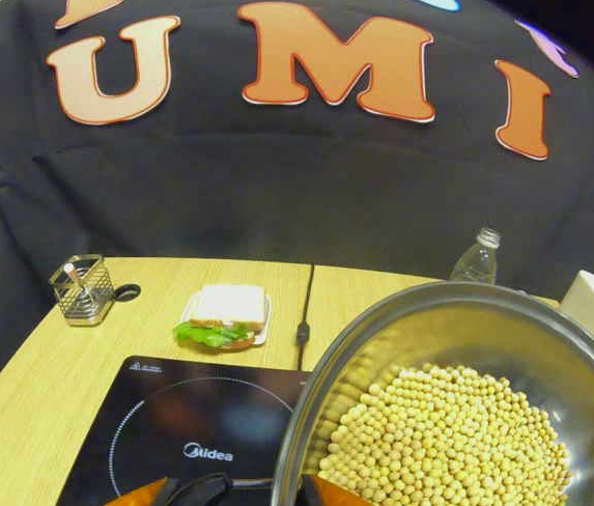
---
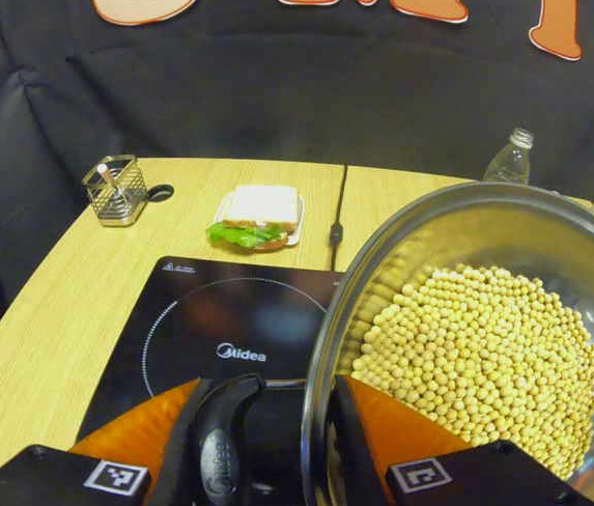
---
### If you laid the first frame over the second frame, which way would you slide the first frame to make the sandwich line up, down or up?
Up.

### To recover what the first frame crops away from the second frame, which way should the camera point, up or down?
Down.

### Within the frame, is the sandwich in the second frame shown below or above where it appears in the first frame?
Above.

